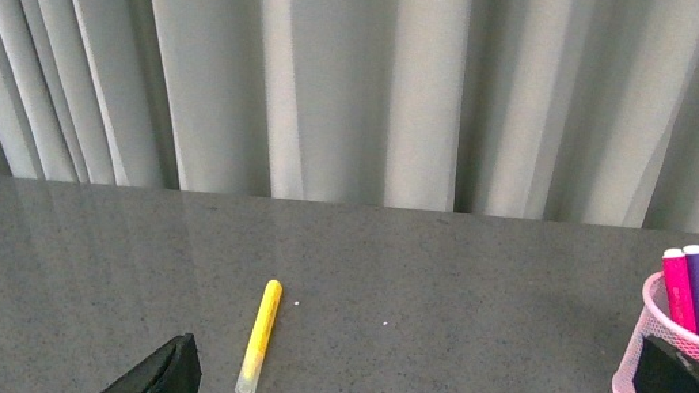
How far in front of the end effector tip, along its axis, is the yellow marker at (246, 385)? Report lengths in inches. 9.0
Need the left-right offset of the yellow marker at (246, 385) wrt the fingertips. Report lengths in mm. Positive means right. -98
